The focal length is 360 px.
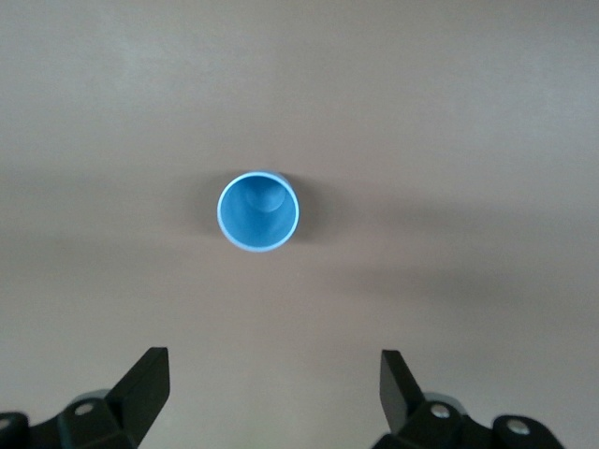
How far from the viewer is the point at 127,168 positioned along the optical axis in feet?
1.47

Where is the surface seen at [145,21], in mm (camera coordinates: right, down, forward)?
(-175, -229, 402)

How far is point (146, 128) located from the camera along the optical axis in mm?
434

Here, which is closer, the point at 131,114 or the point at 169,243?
the point at 131,114

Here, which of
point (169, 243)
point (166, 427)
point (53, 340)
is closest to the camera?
point (169, 243)

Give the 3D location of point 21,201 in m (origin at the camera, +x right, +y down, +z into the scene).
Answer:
(-0.362, -0.031, 0.462)

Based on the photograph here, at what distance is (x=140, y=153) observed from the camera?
0.44 m

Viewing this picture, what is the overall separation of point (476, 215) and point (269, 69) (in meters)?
0.31

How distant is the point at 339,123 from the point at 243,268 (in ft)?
0.73

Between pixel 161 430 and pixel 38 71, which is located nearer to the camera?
pixel 38 71

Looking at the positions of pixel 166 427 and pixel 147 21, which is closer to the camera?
pixel 147 21

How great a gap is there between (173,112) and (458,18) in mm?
339

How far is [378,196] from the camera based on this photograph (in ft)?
1.48

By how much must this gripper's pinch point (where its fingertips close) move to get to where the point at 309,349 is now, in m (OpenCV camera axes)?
(0.021, 0.115, 0.349)

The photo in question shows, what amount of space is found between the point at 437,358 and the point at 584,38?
0.43m

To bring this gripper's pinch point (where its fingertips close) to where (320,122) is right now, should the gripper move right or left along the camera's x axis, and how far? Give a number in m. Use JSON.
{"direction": "right", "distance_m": 0.033}

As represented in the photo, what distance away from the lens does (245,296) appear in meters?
0.49

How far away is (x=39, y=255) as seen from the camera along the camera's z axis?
0.48m

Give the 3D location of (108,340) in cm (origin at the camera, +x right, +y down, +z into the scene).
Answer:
(-27.8, 16.4, 51.6)

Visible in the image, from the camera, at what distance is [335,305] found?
49.4cm

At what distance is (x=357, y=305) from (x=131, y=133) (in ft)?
1.19

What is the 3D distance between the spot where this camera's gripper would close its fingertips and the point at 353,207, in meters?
0.31

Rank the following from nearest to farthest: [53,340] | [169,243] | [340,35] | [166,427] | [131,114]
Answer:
1. [340,35]
2. [131,114]
3. [169,243]
4. [53,340]
5. [166,427]

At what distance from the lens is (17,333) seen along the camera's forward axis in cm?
51.5

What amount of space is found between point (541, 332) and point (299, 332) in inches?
13.25

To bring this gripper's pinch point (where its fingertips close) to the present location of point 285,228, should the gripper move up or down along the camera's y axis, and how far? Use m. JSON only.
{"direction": "up", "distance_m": 0.057}

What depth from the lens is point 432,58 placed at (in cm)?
40.6
